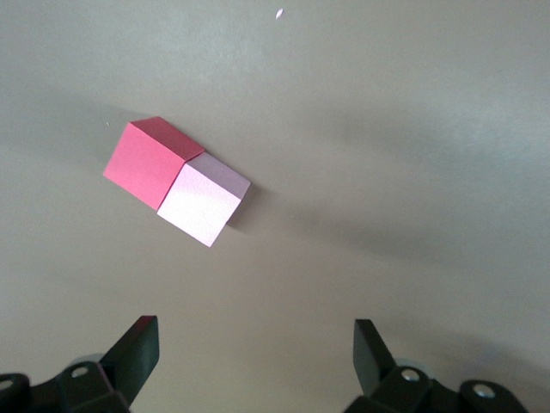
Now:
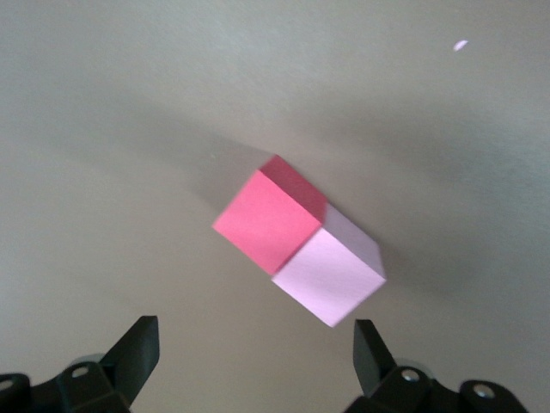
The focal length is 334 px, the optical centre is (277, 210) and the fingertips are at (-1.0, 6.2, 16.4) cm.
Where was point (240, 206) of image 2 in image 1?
[121, 154]
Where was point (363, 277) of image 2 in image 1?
[226, 200]
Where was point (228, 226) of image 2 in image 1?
[115, 172]
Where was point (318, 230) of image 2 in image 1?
[183, 165]
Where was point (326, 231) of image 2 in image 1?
[189, 165]
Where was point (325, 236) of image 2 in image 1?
[189, 169]
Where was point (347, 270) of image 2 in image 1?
[212, 195]
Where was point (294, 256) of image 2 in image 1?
[170, 190]
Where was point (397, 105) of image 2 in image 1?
[243, 64]
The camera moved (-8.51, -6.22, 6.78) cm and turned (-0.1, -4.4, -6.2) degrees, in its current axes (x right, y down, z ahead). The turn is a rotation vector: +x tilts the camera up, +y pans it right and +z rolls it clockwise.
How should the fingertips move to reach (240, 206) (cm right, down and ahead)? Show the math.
Match in image 1: (121, 154)
Lens distortion: small
Without the rotation = (121, 154) rotated by (0.1, 4.4, 6.2) degrees = (158, 140)
Parallax in x = 158 - 240 = -82 px
Pixels from centre = 158 - 277 = -119 px
Depth = (focal length · move right - pixels from centre · move ahead) / parallax = (334 · (-8.51) - (-119) · 6.78) / (-82) = (-2842.34 - (-806.82)) / (-82) = -2035.52 / (-82) = 24.8 cm
Right of the camera = (x - centre x) · depth / focal length = (240 - 277) · 24.8 / 334 = -2.7 cm
Down from the camera = (y - centre y) · depth / focal length = (206 - 210) · 24.8 / 334 = -0.3 cm
From the fingertips = (right, down, depth) - fingertips = (-2.7, -0.3, 24.8) - (-1.0, 6.2, 16.4) = (-1.7, -6.5, 8.4) cm
If I closed now, would that point be between the fingertips? no
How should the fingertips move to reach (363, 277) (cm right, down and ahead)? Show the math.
Match in image 1: (226, 200)
Lens distortion: small
Without the rotation = (226, 200) rotated by (0.1, 4.4, 6.2) degrees = (253, 195)
Parallax in x = 253 - 363 = -110 px
Pixels from centre = 253 - 277 = -24 px
Depth = (focal length · move right - pixels from centre · move ahead) / parallax = (334 · (-8.51) - (-24) · 6.78) / (-110) = (-2842.34 - (-162.72)) / (-110) = -2679.62 / (-110) = 24.4 cm
Right of the camera = (x - centre x) · depth / focal length = (363 - 277) · 24.4 / 334 = 6.3 cm
Down from the camera = (y - centre y) · depth / focal length = (277 - 210) · 24.4 / 334 = 4.9 cm
From the fingertips = (right, down, depth) - fingertips = (6.3, 4.9, 24.4) - (-1.0, 6.2, 16.4) = (7.3, -1.3, 8.0) cm
If I closed now, would that point be between the fingertips? no
